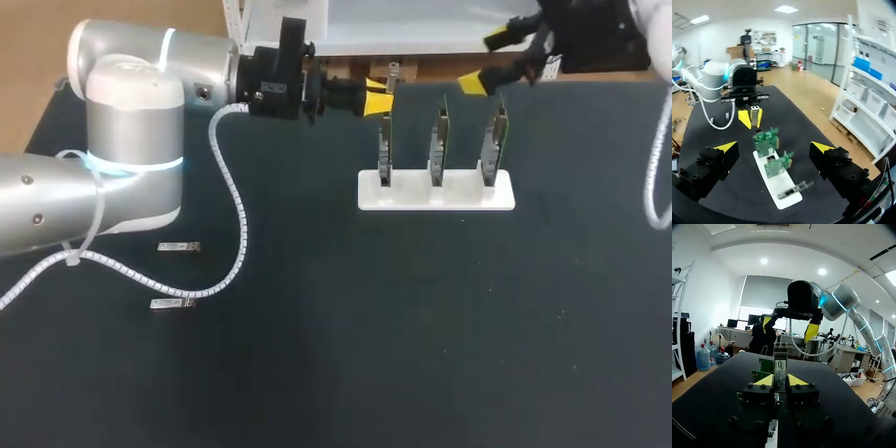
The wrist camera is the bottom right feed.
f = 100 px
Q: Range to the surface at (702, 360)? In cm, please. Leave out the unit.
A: 125.0
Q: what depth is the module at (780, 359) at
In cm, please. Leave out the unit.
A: 11.4
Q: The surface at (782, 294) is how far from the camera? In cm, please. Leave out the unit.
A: 293.5
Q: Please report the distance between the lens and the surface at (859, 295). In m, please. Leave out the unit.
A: 2.415
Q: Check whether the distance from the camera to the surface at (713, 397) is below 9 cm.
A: no
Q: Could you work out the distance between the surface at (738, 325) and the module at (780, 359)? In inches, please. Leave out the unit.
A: 129.9
